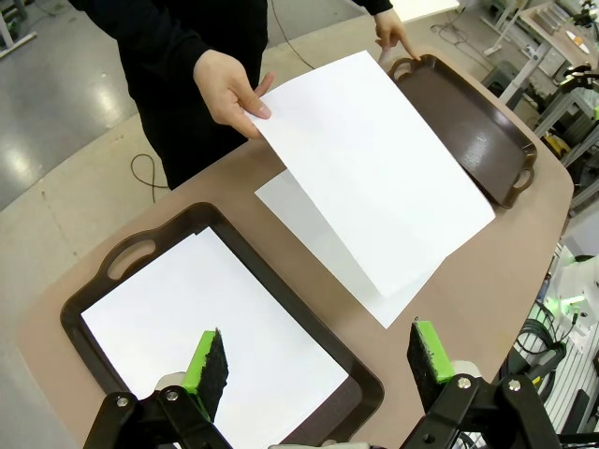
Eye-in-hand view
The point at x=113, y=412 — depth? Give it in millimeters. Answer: 80 mm.
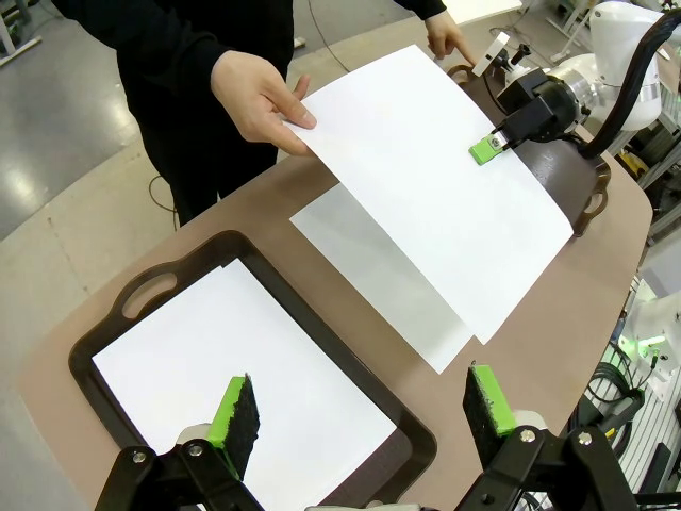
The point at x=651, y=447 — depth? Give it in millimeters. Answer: 664 mm.
